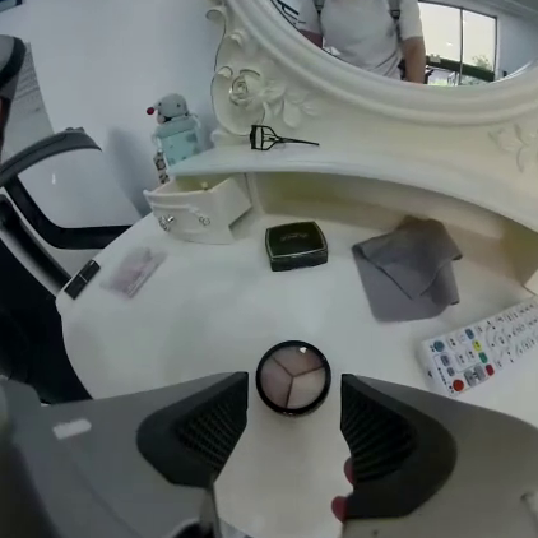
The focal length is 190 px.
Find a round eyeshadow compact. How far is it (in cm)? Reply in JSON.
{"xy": [292, 379], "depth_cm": 11.7}
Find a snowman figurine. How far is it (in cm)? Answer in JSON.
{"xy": [176, 124], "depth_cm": 26.8}
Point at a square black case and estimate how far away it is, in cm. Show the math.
Position in the image: (296, 246)
Endpoints: (267, 250), (325, 241)
Span in pixels = √((325 − 267)² + (250 − 241)²) = 59 px
Physical span ≈ 6.4 cm
Depth = focal length × physical span / span in pixels = 190 × 6.4 / 59 = 20.6 cm
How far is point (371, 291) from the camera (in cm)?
17.9
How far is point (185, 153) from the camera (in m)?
0.31
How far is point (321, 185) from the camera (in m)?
0.30
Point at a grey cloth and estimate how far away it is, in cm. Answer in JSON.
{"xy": [412, 268], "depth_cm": 18.4}
